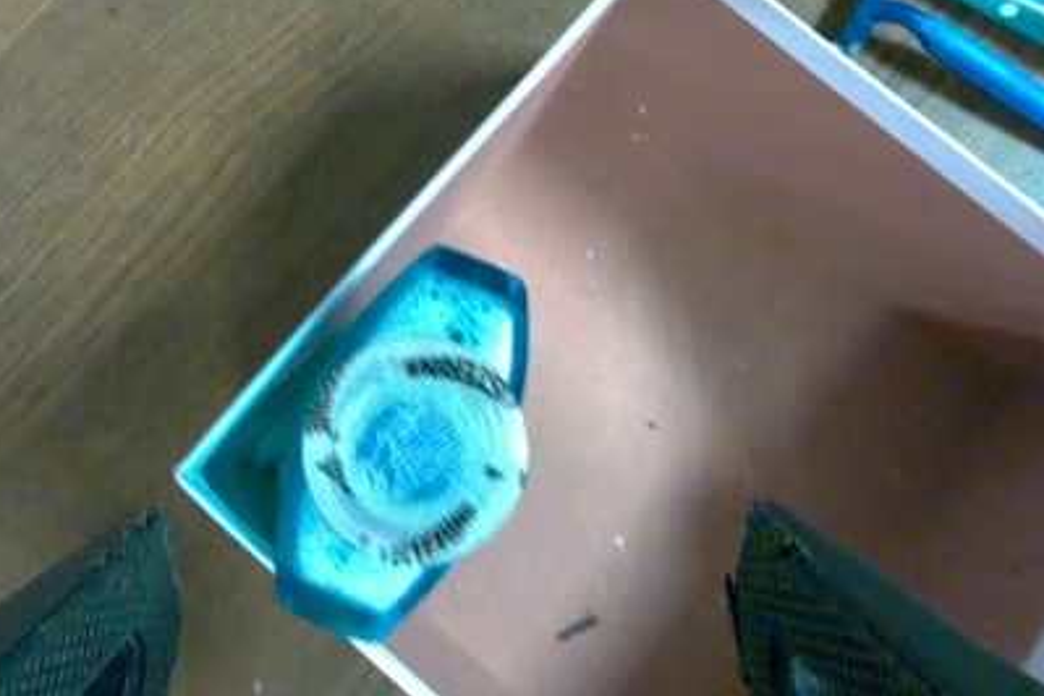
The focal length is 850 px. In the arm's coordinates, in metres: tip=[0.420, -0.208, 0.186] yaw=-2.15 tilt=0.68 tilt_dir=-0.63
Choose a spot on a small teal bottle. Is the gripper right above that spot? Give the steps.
Small teal bottle: pixel (404, 461)
Going straight down, the gripper lands at: (448, 531)
Gap right in the picture ≈ -0.007 m
Gap up in the picture ≈ 0.010 m
Picture right, in the arm's axes = (cos(yaw), sin(yaw)) = (cos(-2.15), sin(-2.15)) = (-0.547, -0.837)
Picture up, in the arm's axes = (-sin(yaw), cos(yaw)) = (0.837, -0.547)
Move = gap right * picture right + gap up * picture up = -0.007 * (-0.547, -0.837) + 0.010 * (0.837, -0.547) = (0.012, 0.000) m
Goal = tip + move = (0.420, -0.208) + (0.012, 0.000) = (0.432, -0.208) m
Length of the move = sqrt(0.012^2 + 0.000^2) = 0.012 m
Lined up (within 0.02 m)? 0.012 < 0.02, so yes
